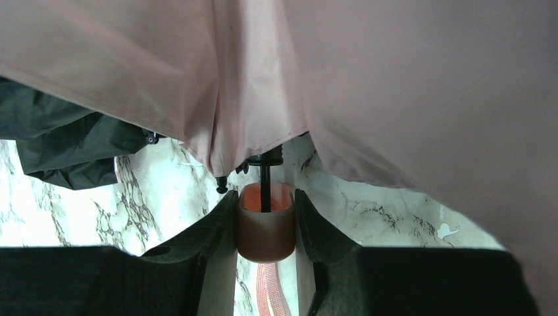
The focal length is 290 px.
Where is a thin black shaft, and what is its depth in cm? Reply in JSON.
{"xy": [266, 177], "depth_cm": 13.1}
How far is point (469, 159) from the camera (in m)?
0.129
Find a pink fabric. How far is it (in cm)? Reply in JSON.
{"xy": [415, 81], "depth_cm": 12.8}
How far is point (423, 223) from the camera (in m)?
0.145
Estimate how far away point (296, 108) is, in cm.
13.9
